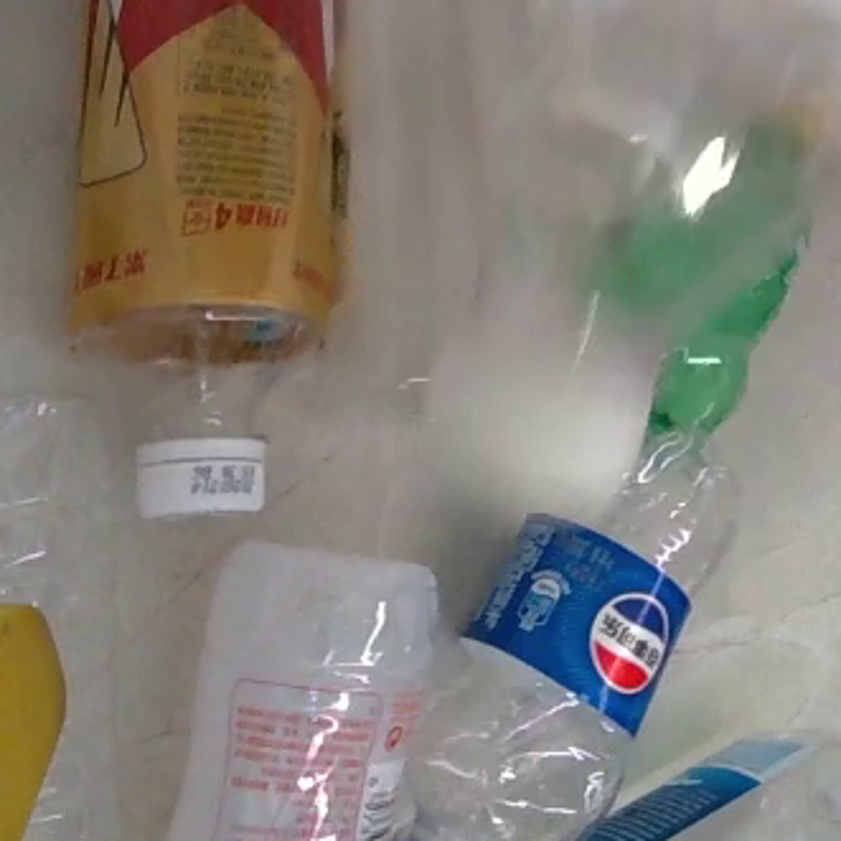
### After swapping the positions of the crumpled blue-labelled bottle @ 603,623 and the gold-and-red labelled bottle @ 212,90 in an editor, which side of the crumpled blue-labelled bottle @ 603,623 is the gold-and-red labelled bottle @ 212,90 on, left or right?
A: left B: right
B

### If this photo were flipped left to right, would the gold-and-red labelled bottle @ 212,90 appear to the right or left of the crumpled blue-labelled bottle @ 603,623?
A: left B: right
B

